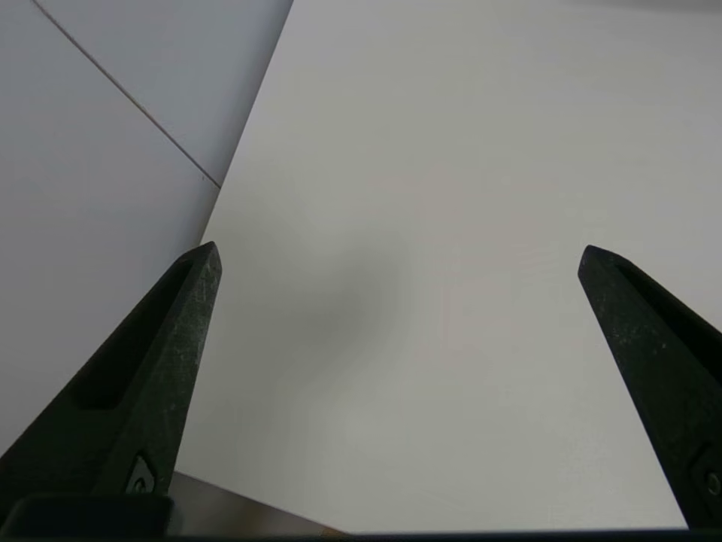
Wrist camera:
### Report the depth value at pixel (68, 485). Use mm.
about 62 mm

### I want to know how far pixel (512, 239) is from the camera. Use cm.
about 30.9 cm

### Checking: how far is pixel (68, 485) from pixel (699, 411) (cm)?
about 9.6 cm

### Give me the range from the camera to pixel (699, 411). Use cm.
about 8.0 cm

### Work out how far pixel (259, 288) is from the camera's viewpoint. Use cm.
about 33.3 cm

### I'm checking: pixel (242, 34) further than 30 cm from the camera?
yes

